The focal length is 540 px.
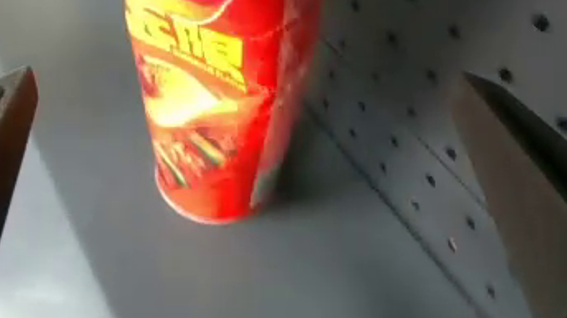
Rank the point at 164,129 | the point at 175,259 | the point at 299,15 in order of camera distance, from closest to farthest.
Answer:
the point at 299,15 → the point at 164,129 → the point at 175,259

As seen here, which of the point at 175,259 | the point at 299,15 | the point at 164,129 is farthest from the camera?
the point at 175,259

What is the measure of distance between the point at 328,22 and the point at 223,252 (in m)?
0.132

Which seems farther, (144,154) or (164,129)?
(144,154)

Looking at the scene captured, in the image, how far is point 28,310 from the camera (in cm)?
25.8

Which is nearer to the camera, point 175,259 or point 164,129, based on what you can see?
point 164,129

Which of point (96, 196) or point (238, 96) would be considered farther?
point (96, 196)

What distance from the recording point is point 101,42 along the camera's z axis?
34.2cm

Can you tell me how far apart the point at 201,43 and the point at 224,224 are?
5.42 inches

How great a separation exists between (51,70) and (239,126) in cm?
17.6

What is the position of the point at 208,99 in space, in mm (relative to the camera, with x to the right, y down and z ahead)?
(-29, -23, 205)

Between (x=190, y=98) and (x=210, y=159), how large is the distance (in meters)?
0.039

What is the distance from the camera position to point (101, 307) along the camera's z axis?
26.8 centimetres

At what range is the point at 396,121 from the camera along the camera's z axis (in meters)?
0.269

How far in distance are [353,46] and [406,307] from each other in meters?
0.132

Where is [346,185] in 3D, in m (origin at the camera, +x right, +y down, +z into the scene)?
(0.034, 0.014, 0.316)

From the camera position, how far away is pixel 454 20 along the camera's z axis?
20.7cm

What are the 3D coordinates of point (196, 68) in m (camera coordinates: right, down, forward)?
(-0.031, -0.033, 0.191)

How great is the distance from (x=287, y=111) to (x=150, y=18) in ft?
0.225

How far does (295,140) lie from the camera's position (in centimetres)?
32.6

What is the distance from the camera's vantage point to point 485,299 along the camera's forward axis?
0.279m

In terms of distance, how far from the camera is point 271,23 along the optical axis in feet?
0.550

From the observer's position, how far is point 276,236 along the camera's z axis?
29.7cm
